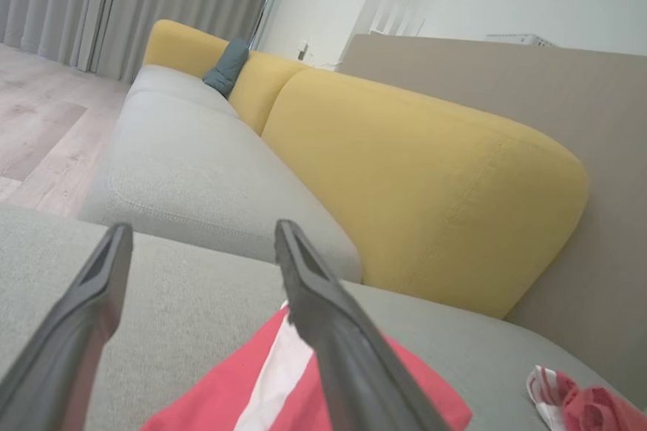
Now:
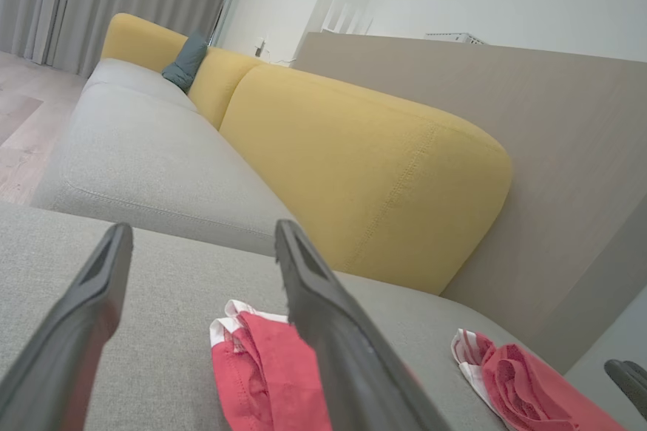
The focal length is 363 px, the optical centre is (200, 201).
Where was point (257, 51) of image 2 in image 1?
[300, 54]
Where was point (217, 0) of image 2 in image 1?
[257, 3]
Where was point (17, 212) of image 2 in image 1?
[72, 228]
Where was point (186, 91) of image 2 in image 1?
[227, 96]
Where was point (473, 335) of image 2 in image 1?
[553, 373]
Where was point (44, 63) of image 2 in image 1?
[89, 70]
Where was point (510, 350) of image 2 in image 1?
[597, 393]
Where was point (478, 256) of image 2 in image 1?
[548, 278]
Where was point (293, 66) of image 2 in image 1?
[339, 69]
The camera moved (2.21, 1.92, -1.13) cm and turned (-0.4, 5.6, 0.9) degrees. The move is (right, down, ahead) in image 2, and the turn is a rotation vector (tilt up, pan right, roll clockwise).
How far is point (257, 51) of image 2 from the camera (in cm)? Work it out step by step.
Same point in image 1: (300, 54)
Lens distortion: small
Corrected for the turn = (300, 54) rotated by (0.4, -5.6, -0.9) degrees = (261, 53)
Disparity in x = 261 − 257 = 4 px, too small to triangulate
Depth ≈ 235.9 cm
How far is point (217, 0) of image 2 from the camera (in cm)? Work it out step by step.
Same point in image 1: (257, 3)
Lens distortion: small
Corrected for the turn = (257, 3) rotated by (0.4, -5.6, -0.9) degrees = (218, 1)
Disparity in x = 218 − 217 = 1 px, too small to triangulate
Depth ≈ 350.7 cm
